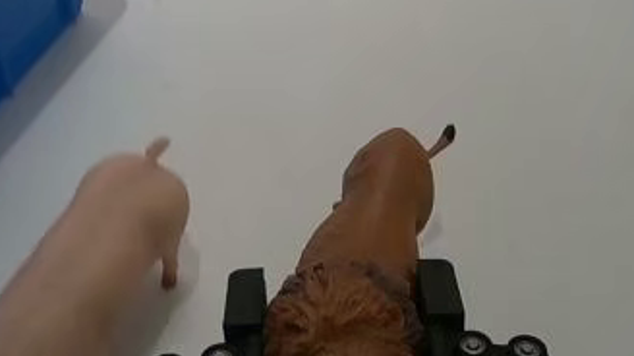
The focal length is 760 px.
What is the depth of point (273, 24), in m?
0.335
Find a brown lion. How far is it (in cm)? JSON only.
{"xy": [377, 196], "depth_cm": 17.5}
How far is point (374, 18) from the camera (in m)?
0.347
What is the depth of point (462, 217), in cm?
27.4
